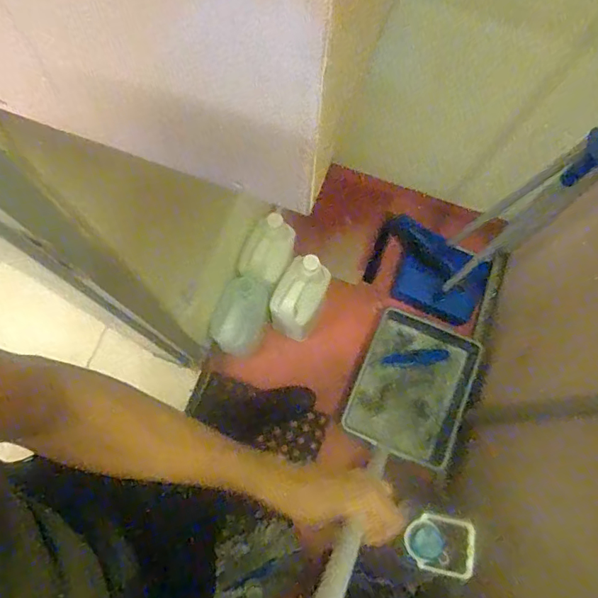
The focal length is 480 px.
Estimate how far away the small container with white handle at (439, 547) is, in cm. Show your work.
Opposite edges: (403, 544), (476, 544)
True span: about 14.3 cm
Apparent span = 476 - 403 = 73 px
Depth = focal length * true span / apparent span = 480 * 14.3 / 73 = 94.0 cm
